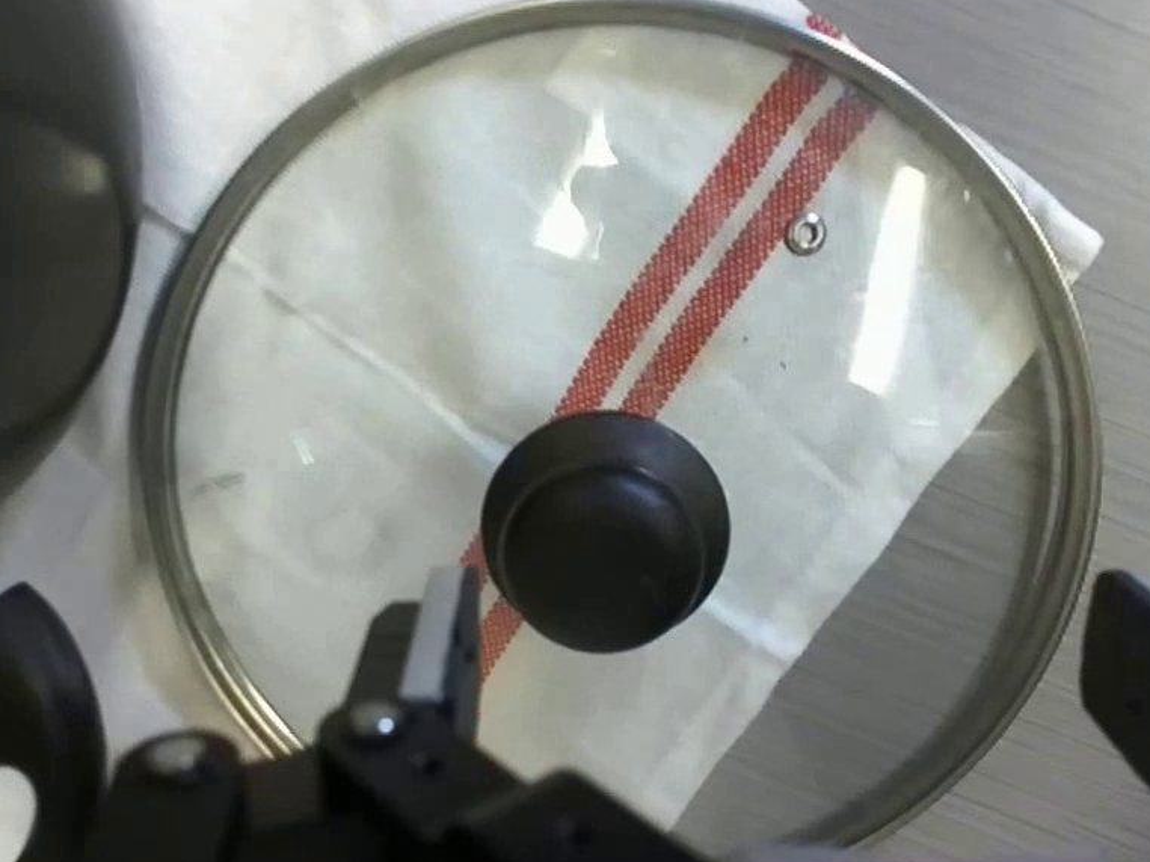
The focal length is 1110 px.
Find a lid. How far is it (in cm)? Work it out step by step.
Position in the image: (618, 337)
Endpoints: (161, 303), (1094, 511)
Size in the image = sqrt((1094 - 161)^2 + (511 - 303)^2) = 956 px
Real size: about 25.2 cm
Distance from the camera = focal length * real size / size in the image = 1110 * 25.2 / 956 = 29.3 cm
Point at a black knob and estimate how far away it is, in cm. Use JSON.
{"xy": [604, 511], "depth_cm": 23.8}
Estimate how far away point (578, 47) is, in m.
0.273
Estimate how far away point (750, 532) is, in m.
0.300
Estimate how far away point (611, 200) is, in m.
0.281
